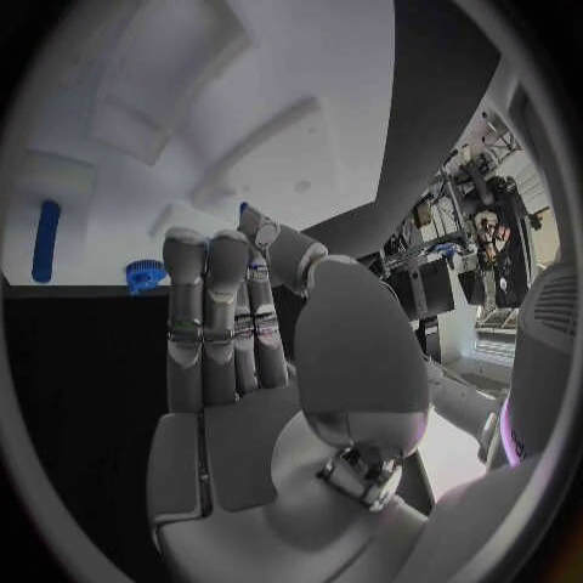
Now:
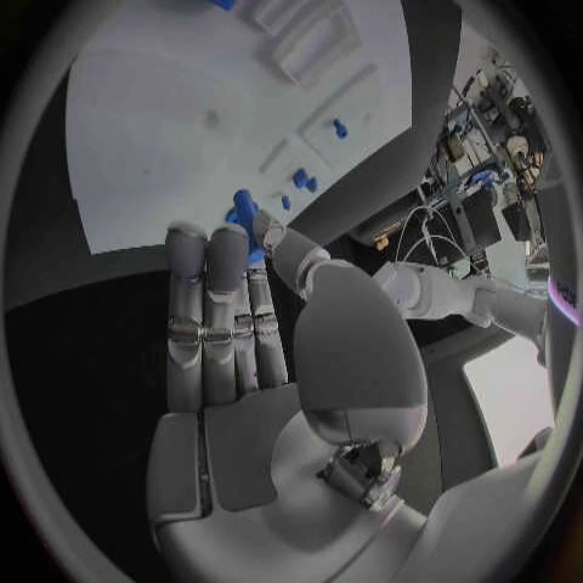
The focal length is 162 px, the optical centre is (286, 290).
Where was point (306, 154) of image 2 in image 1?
[212, 223]
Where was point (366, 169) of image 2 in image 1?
[310, 236]
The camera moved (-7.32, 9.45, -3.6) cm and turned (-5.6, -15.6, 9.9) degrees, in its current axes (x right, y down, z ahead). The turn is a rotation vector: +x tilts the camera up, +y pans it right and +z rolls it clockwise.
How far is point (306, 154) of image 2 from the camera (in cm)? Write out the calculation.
In image 1: (212, 223)
Lens distortion: too large to triangulate
Estimated depth ≈ 20.2 cm
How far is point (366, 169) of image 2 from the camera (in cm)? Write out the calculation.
In image 1: (310, 236)
Lens distortion: too large to triangulate
Estimated depth ≈ 29.2 cm
